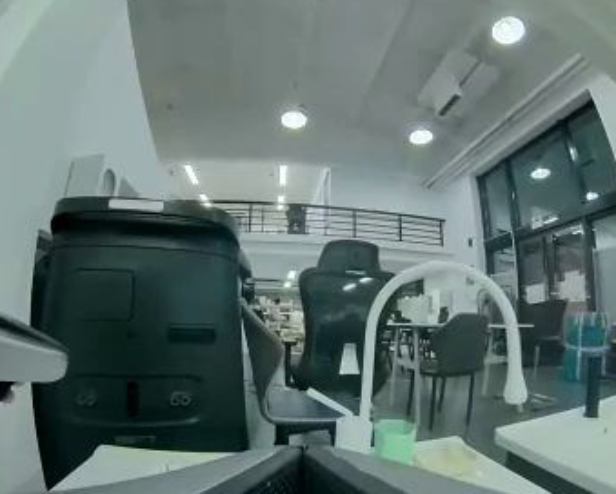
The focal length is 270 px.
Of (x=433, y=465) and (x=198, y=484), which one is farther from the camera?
(x=433, y=465)

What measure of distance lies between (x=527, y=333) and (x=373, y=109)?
16.922 feet

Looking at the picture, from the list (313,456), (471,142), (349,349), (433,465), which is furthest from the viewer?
(471,142)

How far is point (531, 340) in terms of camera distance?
75.96 inches

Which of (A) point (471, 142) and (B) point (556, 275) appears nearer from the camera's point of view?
(B) point (556, 275)

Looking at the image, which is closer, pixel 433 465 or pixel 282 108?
pixel 433 465

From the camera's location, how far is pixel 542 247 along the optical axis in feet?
13.685

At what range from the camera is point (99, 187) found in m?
1.739

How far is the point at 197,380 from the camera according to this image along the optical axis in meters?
0.593

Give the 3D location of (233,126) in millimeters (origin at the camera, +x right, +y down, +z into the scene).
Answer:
(-1593, -2693, 5930)

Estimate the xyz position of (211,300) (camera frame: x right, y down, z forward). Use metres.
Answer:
(-0.249, 0.131, 0.672)

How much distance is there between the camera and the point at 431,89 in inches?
191.28

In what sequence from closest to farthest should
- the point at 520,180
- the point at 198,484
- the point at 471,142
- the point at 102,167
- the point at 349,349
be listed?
the point at 198,484 → the point at 349,349 → the point at 102,167 → the point at 520,180 → the point at 471,142

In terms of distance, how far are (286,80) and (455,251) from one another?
16.913 feet

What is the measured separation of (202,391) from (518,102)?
615.7 centimetres

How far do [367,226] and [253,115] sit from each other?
3.550 metres

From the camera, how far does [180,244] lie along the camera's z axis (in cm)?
66.8

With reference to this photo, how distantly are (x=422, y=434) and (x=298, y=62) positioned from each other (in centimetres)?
566.6

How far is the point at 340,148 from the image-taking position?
6445 millimetres

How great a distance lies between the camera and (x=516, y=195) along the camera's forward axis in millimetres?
4857

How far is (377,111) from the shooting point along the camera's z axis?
5.670 metres

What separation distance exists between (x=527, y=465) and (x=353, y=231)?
621.9cm

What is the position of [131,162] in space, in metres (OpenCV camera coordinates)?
(-1.802, -0.954, 2.614)
